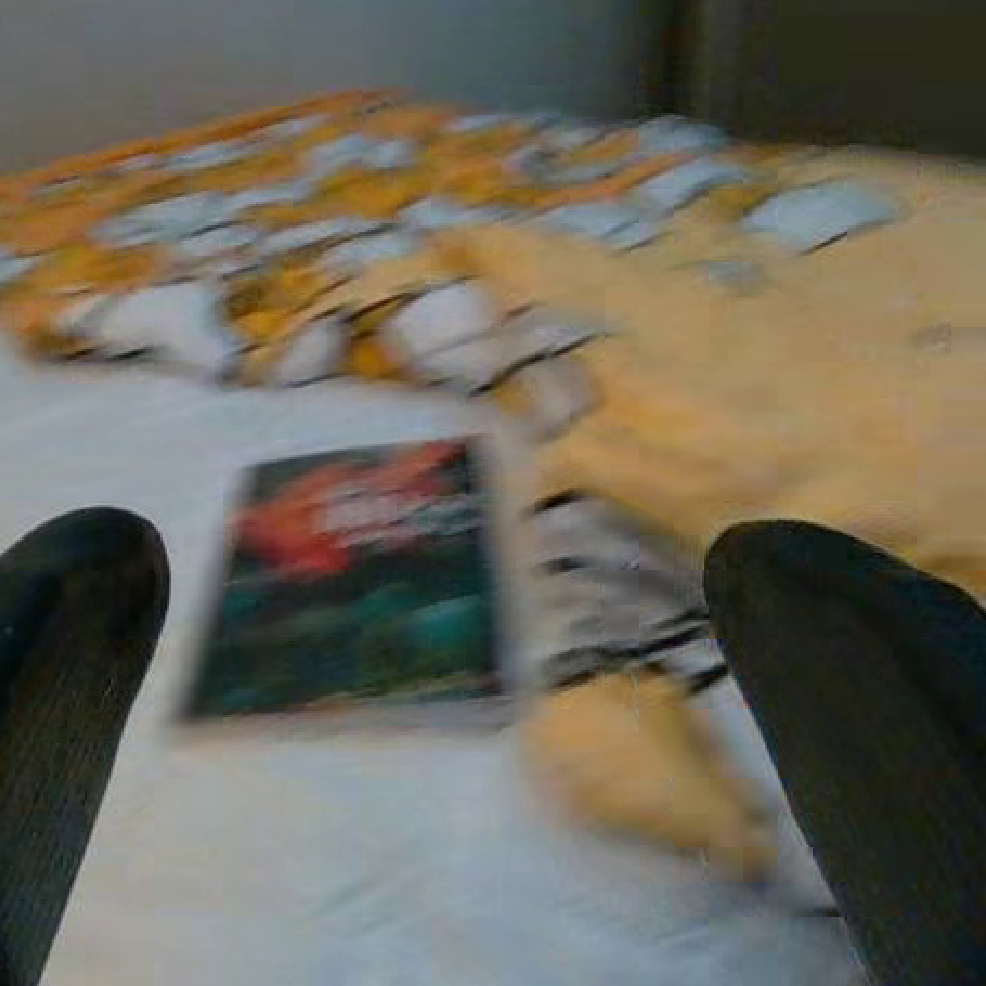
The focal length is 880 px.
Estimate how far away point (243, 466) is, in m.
0.536
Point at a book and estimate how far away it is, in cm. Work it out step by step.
Location: (358, 586)
Endpoints: (221, 592), (493, 567)
Apparent size = √((493 - 221)² + (592 - 567)²) = 273 px
Real size ≈ 13.2 cm
Distance = focal length × real size / apparent size = 880 × 13.2 / 273 = 42.5 cm
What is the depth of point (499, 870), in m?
0.308
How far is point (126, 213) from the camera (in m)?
0.998
